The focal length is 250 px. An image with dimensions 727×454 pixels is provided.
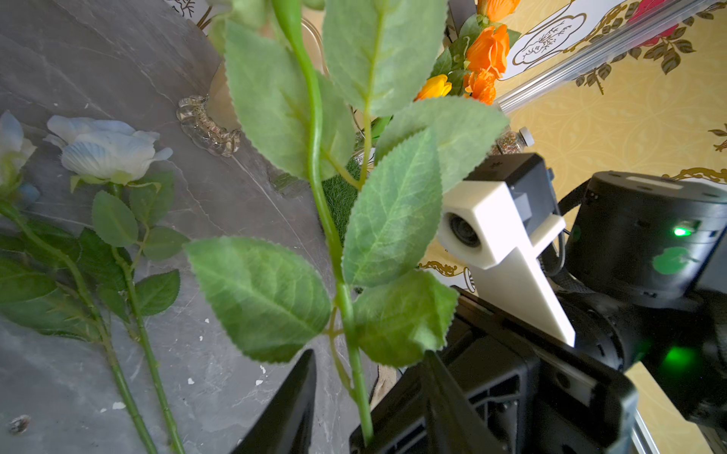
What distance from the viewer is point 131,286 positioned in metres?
0.237

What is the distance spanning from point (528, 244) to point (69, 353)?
0.324 m

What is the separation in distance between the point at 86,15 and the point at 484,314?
1.669ft

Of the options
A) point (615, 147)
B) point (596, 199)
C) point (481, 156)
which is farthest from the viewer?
point (615, 147)

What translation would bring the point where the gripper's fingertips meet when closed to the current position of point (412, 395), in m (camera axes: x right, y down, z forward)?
(0.021, 0.023, 0.018)

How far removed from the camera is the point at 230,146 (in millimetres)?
396

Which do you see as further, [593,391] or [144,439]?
[144,439]

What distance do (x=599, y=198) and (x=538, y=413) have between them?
11.8 cm

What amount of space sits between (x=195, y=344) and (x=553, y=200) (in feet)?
1.096

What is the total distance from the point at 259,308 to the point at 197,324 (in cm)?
26.4

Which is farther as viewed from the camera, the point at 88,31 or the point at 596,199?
the point at 88,31

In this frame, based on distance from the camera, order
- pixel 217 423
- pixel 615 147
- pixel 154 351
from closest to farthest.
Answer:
pixel 154 351, pixel 217 423, pixel 615 147

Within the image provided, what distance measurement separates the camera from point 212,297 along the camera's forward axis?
0.072 metres

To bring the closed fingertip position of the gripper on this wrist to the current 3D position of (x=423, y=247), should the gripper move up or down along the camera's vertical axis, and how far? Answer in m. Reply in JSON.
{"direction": "up", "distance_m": 0.041}

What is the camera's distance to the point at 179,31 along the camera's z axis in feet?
1.345

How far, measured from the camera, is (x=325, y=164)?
0.305 feet

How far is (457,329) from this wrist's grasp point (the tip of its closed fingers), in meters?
0.064

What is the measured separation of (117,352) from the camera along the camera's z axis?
220mm

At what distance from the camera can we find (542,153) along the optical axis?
69.5 centimetres

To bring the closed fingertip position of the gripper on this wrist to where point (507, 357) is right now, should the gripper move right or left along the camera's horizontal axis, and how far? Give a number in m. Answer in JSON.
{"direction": "right", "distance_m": 0.063}

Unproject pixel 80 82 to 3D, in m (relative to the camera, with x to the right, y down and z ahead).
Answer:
(-0.304, -0.137, 0.270)

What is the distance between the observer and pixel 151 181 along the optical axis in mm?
266

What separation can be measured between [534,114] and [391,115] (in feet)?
2.724

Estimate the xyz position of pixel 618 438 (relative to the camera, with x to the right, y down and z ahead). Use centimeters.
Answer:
(9.7, 7.9, 9.7)

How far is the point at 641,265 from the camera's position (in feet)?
0.444

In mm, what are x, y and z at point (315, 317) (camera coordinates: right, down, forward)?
(-18, 33, 91)

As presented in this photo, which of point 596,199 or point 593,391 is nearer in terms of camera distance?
point 593,391
